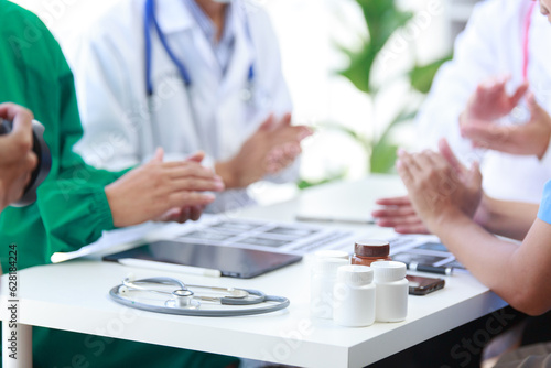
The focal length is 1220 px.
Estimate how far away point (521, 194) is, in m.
2.143
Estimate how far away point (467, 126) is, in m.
1.964
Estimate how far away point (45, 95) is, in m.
1.734
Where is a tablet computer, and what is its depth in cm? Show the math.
Position in the image: (209, 257)
Endpoints: (104, 257), (298, 261)
Apparent size = √((298 - 104)² + (261 - 257)²) = 194 px
True size ≈ 26.4 cm
Depth = focal length · true size / apparent size = 1220 · 26.4 / 194 = 166.0 cm
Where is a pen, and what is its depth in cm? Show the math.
Position in the image: (169, 267)
Endpoints: (117, 260), (220, 273)
Apparent size = √((220 - 117)² + (273 - 260)²) = 104 px
True size ≈ 14.0 cm
Depth = focal length · true size / apparent size = 1220 · 14.0 / 104 = 164.2 cm
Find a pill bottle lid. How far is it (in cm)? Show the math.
Position in the image: (355, 274)
Endpoints: (337, 274), (373, 276)
Apparent size = √((373 - 337)² + (276 - 274)²) = 36 px
True size ≈ 3.9 cm
Depth = focal length · true size / apparent size = 1220 · 3.9 / 36 = 132.2 cm
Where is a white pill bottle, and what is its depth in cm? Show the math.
Position in the image: (354, 296)
Endpoints: (353, 326), (355, 264)
Apparent size = √((355 - 353)² + (326 - 264)²) = 62 px
True size ≈ 6.8 cm
Depth = focal length · true size / apparent size = 1220 · 6.8 / 62 = 133.8 cm
